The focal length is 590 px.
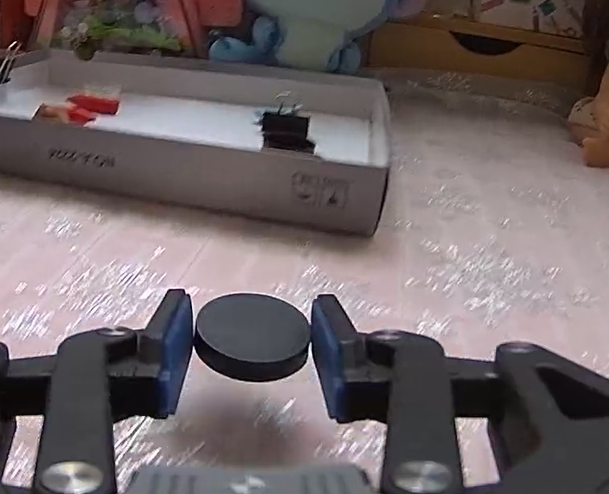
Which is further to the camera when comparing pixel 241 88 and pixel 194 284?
pixel 241 88

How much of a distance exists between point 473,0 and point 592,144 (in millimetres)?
219

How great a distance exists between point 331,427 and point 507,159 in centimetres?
31.5

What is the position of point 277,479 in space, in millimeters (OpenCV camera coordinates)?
(-2, 25, 61)

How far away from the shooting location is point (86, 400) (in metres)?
0.075

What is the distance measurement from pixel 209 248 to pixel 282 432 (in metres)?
0.110

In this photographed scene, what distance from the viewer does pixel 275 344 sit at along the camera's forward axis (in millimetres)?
146

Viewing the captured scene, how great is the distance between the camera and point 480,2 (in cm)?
56.1

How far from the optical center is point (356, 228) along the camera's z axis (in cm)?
28.9

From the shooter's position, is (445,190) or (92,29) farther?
(92,29)

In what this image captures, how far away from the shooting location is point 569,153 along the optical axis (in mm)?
468

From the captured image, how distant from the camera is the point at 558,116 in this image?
555mm

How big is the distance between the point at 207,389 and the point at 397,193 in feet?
0.649

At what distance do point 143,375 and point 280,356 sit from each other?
4.9 centimetres

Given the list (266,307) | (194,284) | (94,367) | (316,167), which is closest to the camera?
(94,367)

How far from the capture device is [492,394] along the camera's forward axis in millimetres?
91

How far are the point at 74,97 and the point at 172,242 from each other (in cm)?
22.8

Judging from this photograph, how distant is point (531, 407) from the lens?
0.246 ft

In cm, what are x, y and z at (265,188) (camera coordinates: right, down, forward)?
(-1.8, -2.8, 28.5)

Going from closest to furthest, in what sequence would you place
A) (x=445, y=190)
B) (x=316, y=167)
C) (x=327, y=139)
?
(x=316, y=167)
(x=445, y=190)
(x=327, y=139)

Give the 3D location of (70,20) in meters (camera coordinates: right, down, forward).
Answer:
(-0.221, -0.212, 0.510)

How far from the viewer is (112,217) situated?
0.271 m

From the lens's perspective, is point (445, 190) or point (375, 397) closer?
point (375, 397)
